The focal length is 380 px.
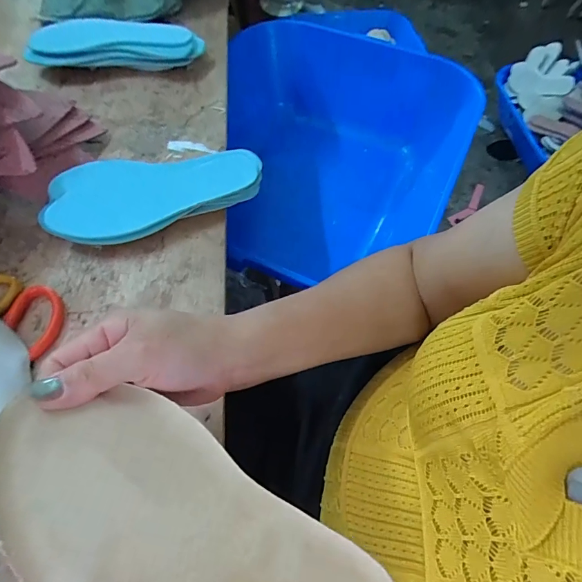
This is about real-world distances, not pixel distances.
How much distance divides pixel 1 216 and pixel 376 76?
0.820 metres

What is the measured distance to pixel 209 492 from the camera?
21.2cm

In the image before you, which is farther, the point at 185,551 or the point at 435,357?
the point at 435,357

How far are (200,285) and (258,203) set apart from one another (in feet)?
2.750

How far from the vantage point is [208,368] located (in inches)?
9.56

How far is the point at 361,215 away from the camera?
1252 mm

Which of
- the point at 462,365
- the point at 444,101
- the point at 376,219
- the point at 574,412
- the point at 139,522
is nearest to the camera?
the point at 574,412

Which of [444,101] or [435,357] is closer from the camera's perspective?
[435,357]

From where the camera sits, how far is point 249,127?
3.327 feet

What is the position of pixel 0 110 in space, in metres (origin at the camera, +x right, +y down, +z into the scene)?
(-0.294, -0.182, 0.390)

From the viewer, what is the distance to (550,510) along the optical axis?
0.551ft

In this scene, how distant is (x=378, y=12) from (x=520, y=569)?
6.307 feet

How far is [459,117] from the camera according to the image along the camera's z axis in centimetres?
107.5

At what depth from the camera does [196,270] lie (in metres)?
0.399

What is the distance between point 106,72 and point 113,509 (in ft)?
1.932

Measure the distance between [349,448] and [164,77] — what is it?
0.549 meters

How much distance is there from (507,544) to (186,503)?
158 mm

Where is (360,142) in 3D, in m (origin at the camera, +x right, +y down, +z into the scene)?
(0.185, -0.397, 1.027)

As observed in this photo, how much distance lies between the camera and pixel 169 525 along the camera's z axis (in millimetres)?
197

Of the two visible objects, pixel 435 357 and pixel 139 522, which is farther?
pixel 435 357

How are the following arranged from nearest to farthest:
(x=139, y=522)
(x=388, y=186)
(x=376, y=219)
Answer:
(x=139, y=522) < (x=388, y=186) < (x=376, y=219)

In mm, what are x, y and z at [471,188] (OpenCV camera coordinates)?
(654, -373, 1399)

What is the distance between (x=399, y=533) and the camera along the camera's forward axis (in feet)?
0.861
